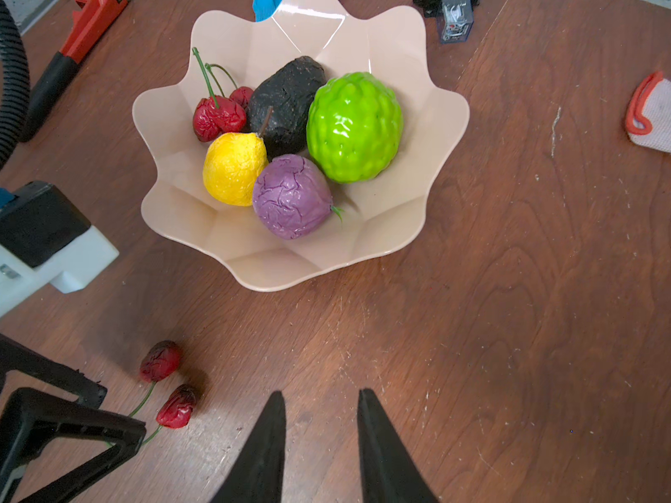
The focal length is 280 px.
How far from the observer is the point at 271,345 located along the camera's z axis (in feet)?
0.765

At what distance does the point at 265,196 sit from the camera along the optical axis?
196 millimetres

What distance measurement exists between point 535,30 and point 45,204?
440mm

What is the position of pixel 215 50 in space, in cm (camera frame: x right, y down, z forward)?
(-11.0, -17.3, 25.1)

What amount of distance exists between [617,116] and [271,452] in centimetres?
37.7

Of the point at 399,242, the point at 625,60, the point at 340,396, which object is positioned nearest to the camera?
the point at 399,242

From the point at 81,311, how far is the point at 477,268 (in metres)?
0.352

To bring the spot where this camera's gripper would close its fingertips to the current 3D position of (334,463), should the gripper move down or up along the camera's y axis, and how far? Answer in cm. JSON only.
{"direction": "down", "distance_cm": 9.7}

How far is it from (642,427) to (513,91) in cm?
27.4

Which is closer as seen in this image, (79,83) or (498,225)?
(498,225)

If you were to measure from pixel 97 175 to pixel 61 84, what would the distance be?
0.440 feet

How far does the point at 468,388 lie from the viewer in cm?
21.8

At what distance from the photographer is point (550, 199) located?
253 mm

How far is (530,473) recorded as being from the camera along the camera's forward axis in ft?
0.668

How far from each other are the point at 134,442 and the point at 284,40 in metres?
0.325

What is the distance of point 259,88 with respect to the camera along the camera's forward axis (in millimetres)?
227

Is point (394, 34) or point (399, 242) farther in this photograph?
point (394, 34)

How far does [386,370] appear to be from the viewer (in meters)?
0.224

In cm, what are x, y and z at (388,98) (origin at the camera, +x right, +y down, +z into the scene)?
(3.6, -10.0, 19.7)

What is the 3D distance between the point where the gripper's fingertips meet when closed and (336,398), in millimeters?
138

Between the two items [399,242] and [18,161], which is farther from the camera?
[18,161]

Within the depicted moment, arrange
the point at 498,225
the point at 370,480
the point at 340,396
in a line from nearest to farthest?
the point at 370,480 → the point at 340,396 → the point at 498,225

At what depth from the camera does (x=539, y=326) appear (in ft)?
0.745

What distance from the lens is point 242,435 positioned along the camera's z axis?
0.217 m

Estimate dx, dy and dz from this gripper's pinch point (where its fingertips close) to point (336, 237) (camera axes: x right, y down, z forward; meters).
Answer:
(0.006, -0.059, 0.124)

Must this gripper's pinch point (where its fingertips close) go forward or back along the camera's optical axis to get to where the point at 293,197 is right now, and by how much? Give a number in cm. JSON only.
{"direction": "forward", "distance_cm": 9.8}

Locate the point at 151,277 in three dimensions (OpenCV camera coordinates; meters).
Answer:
(-0.170, 0.023, 0.254)
